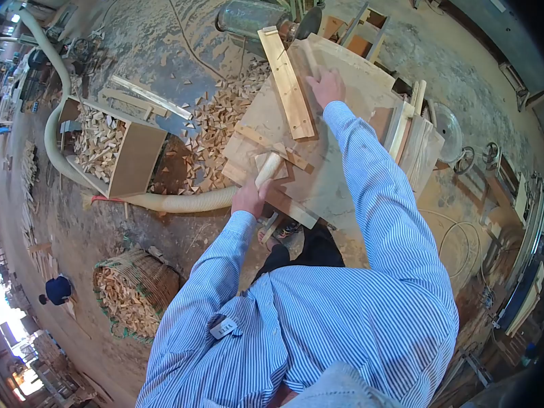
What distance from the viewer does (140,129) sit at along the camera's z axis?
3.625ft

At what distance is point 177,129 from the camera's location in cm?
148.9

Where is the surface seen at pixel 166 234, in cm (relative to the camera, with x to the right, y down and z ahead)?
(-90.0, 25.8, 161.5)

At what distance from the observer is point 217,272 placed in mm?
423

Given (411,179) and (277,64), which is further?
(277,64)

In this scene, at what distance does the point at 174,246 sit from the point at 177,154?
76.7cm

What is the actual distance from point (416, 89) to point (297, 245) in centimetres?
132.3

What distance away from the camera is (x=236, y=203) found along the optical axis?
582mm

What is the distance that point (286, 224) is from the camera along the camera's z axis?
2.779 ft

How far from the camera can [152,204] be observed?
1.597 m

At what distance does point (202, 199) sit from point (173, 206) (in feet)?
0.869

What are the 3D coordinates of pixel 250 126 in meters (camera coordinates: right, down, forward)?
(-0.063, -0.232, 0.601)

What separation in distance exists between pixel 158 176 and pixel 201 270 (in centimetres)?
147.2

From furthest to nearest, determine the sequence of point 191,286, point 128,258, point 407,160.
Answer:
point 128,258 → point 407,160 → point 191,286

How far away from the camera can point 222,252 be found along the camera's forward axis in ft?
1.500

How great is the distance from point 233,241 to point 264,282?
0.399ft

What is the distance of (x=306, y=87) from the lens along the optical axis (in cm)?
56.7

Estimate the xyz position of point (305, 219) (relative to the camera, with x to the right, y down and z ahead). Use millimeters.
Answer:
(103, 49, 648)

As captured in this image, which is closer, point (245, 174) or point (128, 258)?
point (245, 174)

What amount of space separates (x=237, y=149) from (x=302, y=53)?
1.296 feet

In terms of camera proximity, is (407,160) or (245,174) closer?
(407,160)

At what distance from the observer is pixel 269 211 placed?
92.0cm

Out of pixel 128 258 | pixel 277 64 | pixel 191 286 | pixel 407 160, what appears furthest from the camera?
pixel 128 258
